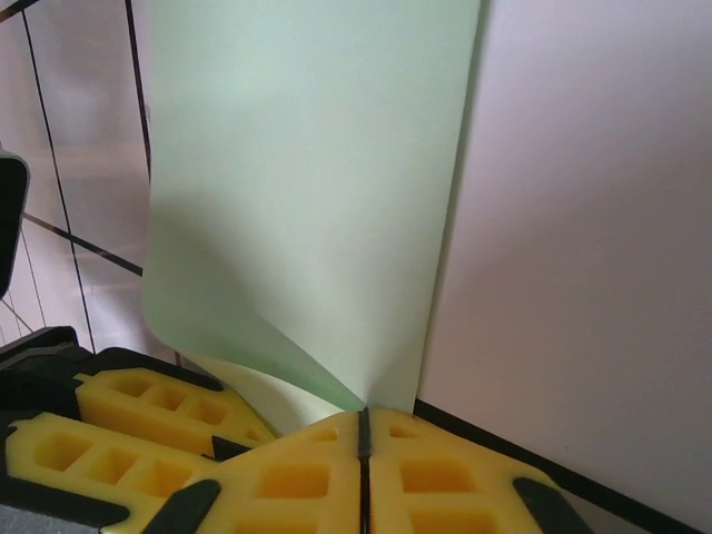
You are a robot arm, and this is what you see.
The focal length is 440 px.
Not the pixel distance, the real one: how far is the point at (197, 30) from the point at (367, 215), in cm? Approximately 6.7 cm
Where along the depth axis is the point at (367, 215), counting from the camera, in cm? Approximately 8.4 cm
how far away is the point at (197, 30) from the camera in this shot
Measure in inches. Approximately 4.2 in
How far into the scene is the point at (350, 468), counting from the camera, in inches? Approximately 2.6 in
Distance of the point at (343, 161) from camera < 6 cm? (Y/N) N
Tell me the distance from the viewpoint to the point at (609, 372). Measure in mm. Approximately 62 mm
